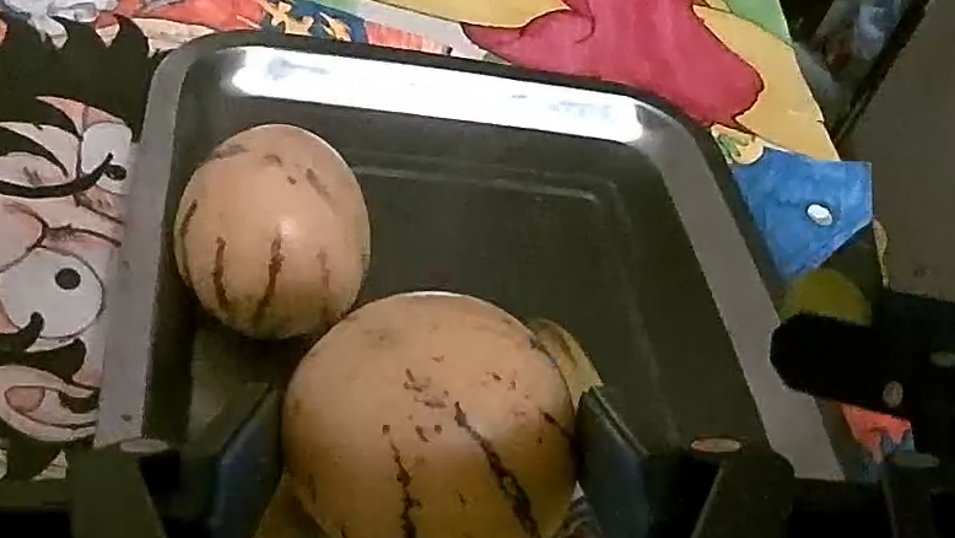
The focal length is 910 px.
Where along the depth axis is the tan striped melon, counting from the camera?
About 211 mm.
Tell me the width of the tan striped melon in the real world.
About 49 mm.
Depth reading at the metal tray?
About 324 mm.
